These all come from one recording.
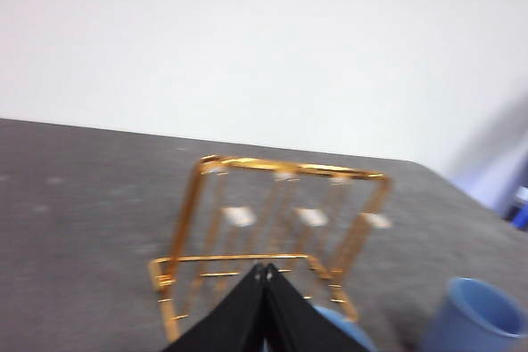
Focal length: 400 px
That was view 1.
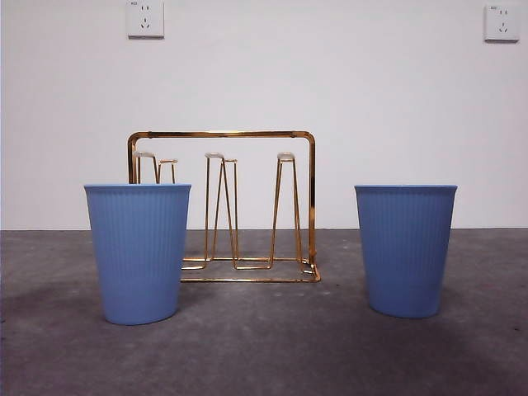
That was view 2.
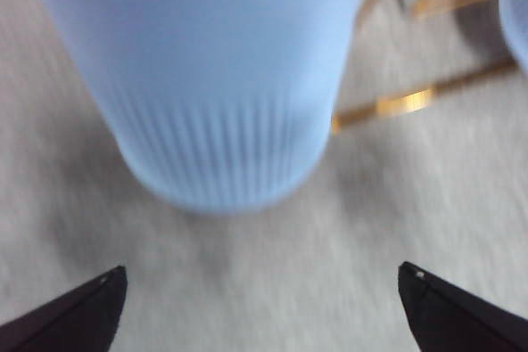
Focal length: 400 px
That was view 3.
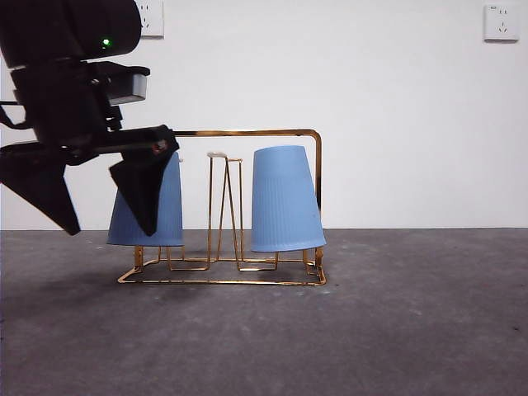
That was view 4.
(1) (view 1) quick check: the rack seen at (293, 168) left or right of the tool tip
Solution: right
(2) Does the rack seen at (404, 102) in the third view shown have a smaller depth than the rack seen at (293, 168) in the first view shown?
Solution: yes
